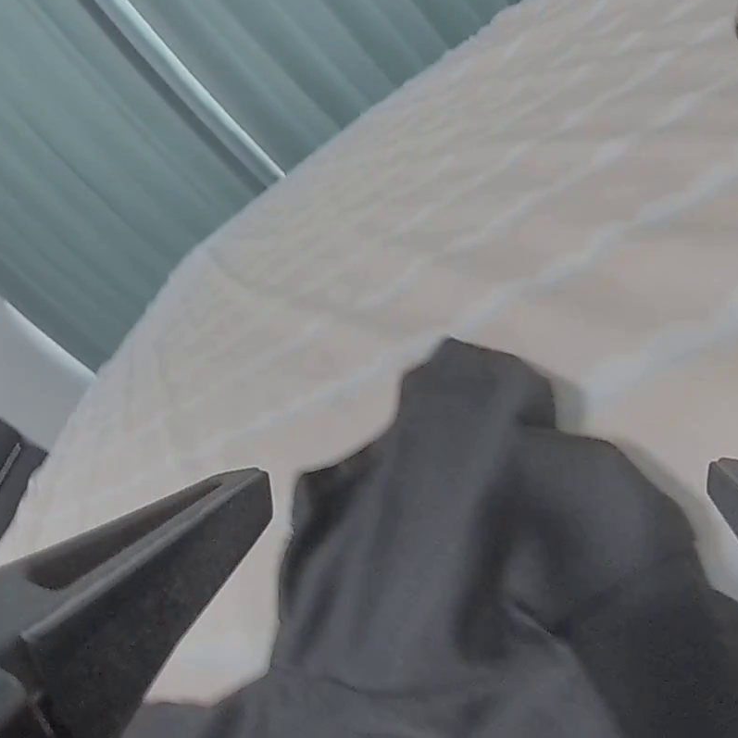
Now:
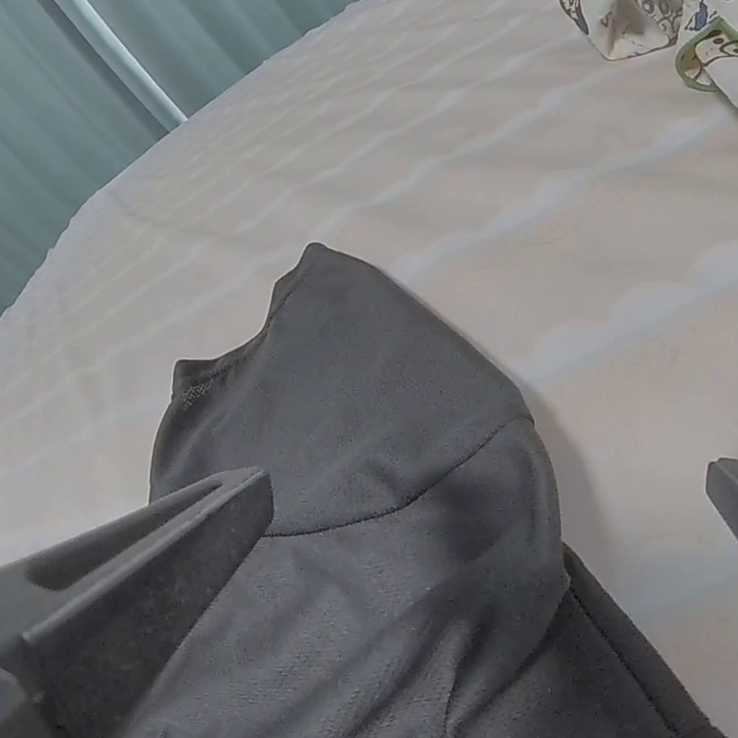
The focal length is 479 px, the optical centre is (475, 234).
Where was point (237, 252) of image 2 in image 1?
[365, 333]
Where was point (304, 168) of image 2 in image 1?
[435, 234]
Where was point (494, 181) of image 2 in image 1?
[710, 257]
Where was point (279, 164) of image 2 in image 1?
[402, 228]
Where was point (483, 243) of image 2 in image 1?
[719, 342]
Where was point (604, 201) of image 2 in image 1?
out of view
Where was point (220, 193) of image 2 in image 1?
[334, 259]
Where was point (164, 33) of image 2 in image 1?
[258, 91]
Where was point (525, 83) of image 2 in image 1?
[707, 130]
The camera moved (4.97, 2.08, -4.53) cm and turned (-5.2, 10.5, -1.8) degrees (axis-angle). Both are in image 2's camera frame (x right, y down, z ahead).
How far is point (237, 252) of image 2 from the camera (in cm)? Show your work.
In image 1: (365, 333)
Lens distortion: too large to triangulate
Depth by eye ≈ 33.5 cm
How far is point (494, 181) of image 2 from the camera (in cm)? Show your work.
In image 1: (710, 257)
Lens distortion: too large to triangulate
Depth by eye ≈ 24.0 cm
